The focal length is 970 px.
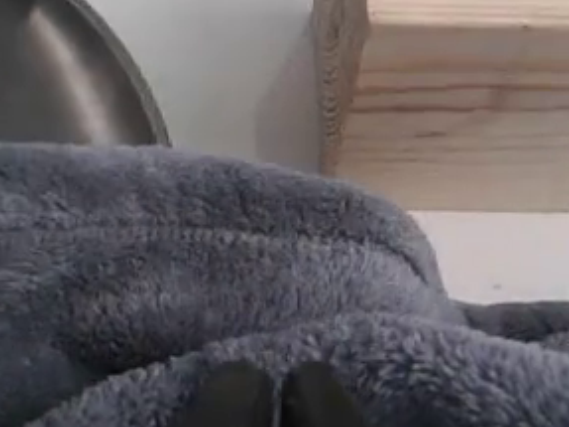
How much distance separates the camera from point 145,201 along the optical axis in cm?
15.6

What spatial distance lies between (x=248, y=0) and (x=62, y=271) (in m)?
0.192

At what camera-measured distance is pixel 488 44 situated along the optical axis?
223 millimetres

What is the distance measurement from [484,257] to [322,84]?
2.76 inches

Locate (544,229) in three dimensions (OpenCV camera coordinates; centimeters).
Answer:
(7.6, 0.5, 28.7)

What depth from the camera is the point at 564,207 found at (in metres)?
0.288

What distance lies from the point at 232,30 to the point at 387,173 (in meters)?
0.081

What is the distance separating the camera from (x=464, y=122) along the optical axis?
24.8cm

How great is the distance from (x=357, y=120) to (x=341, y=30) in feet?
0.085

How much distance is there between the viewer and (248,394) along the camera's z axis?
0.105 meters

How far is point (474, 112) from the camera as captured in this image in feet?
0.803

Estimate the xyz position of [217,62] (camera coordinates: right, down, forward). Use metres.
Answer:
(-0.021, -0.048, 0.308)

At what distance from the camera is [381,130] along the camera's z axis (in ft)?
0.822

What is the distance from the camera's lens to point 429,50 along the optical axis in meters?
0.224

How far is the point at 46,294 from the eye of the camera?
149mm

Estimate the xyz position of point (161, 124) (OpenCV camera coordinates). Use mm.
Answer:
(-35, -25, 275)
